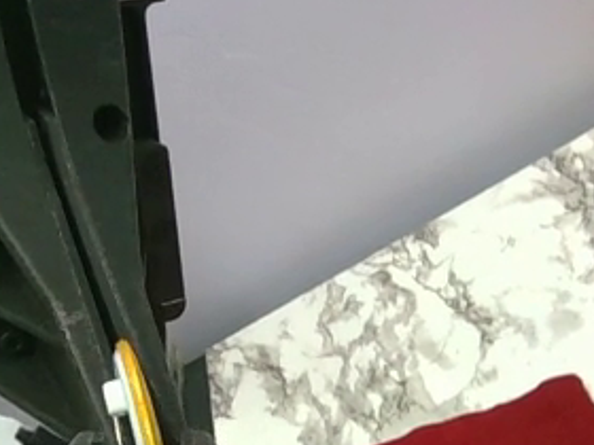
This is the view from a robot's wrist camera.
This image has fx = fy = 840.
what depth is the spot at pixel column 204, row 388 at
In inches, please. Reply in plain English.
Looks like 28.8 inches.
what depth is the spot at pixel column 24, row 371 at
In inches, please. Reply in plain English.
Looks like 7.8 inches.
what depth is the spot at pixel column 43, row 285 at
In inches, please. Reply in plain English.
Looks like 6.4 inches.
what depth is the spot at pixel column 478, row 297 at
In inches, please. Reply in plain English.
Looks like 25.4 inches.
